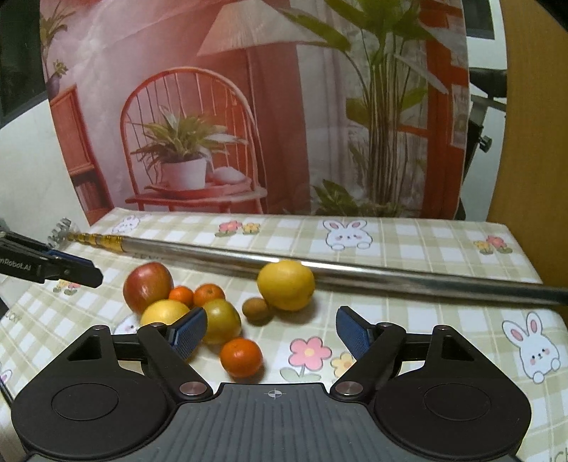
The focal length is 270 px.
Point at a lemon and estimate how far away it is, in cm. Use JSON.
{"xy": [287, 284], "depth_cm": 26.0}
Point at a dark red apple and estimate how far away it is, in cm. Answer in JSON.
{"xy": [148, 284], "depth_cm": 28.1}
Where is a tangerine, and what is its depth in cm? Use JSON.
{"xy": [241, 355], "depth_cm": 21.7}
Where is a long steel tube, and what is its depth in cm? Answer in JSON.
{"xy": [338, 275], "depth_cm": 29.2}
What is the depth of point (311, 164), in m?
0.590
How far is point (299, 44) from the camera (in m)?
0.425
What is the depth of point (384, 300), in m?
0.278
